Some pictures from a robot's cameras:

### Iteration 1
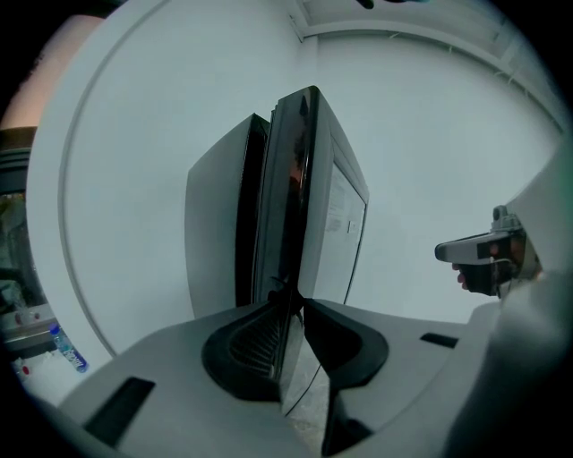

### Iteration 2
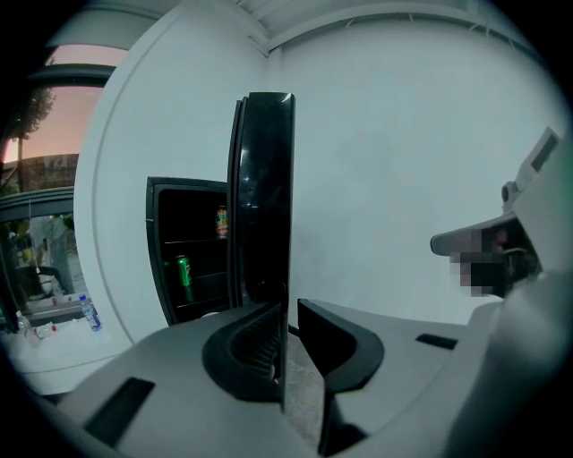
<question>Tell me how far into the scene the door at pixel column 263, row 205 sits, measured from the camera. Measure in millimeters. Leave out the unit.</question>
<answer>101</answer>
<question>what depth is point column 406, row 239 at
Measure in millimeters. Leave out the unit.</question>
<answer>516</answer>
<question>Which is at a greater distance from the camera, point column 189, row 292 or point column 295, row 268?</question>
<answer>point column 295, row 268</answer>
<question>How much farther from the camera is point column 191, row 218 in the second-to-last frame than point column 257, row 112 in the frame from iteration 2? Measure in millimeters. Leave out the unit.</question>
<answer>153</answer>
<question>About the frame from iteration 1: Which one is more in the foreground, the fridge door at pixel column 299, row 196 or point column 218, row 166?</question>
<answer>fridge door at pixel column 299, row 196</answer>
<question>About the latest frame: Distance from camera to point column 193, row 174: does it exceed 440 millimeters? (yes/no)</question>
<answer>Yes</answer>
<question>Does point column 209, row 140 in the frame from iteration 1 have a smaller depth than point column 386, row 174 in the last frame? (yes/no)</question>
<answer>Yes</answer>
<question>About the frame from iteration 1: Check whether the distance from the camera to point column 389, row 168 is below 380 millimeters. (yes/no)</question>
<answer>No</answer>
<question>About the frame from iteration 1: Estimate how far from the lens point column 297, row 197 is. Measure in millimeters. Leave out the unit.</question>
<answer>91</answer>
